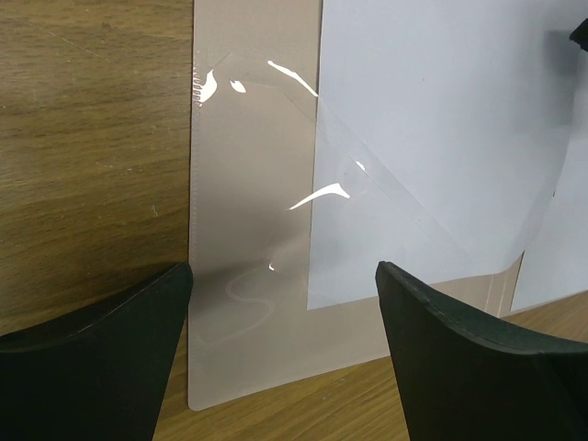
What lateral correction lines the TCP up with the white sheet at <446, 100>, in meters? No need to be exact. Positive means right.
+0.09
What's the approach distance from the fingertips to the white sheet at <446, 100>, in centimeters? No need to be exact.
11
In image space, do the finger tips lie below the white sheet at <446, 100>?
yes
